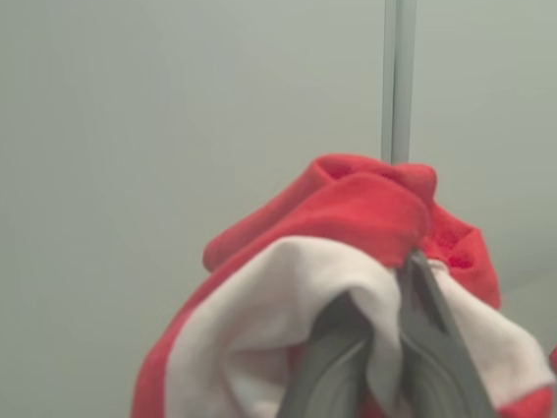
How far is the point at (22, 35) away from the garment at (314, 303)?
about 60 cm
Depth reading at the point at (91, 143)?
about 63 cm
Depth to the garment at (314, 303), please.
about 8 cm
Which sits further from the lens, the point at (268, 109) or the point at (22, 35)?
the point at (268, 109)
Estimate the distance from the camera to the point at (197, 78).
about 67 cm
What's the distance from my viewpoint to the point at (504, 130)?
about 102 cm
